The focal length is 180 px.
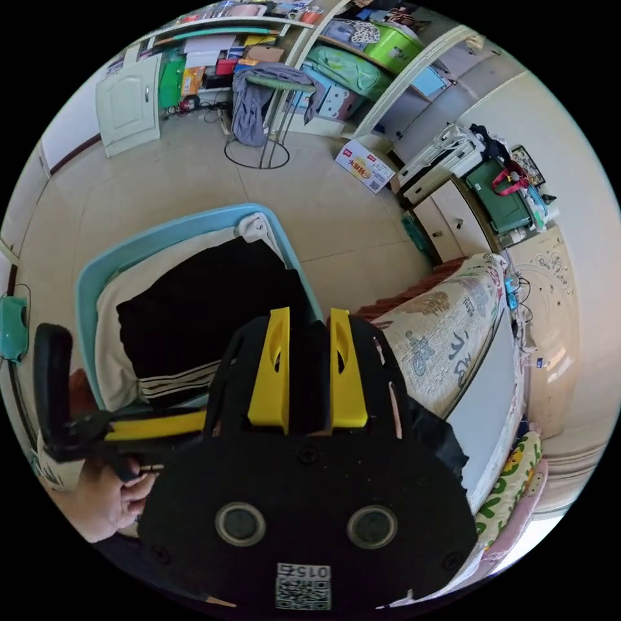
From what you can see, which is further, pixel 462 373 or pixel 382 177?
pixel 382 177

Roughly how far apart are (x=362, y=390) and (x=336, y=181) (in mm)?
1384

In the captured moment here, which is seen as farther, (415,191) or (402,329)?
(415,191)

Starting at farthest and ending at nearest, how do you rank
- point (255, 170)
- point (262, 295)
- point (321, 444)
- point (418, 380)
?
point (255, 170), point (262, 295), point (418, 380), point (321, 444)

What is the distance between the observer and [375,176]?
1.07 metres

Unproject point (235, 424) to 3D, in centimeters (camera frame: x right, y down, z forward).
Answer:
(-2.8, 3.9, 5.7)

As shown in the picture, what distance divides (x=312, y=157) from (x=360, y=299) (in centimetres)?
109.4

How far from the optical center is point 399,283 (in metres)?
1.05

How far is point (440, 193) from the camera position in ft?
2.91

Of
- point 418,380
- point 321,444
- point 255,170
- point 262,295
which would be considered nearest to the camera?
point 321,444

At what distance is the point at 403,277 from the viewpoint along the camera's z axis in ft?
3.53

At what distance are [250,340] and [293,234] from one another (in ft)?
2.84

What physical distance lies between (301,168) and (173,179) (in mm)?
788

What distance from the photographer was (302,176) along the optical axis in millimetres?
956

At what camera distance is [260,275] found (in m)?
0.40

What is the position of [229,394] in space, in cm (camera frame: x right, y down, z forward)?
(-3.4, 3.2, 6.7)

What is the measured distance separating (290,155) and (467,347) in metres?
1.43

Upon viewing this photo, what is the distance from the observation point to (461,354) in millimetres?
355

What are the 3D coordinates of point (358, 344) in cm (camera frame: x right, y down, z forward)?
(2.4, 1.4, 9.0)

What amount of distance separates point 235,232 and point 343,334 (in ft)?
1.60

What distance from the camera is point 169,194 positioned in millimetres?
641

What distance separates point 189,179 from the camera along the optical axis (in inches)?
27.22

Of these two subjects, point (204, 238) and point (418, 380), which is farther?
point (204, 238)
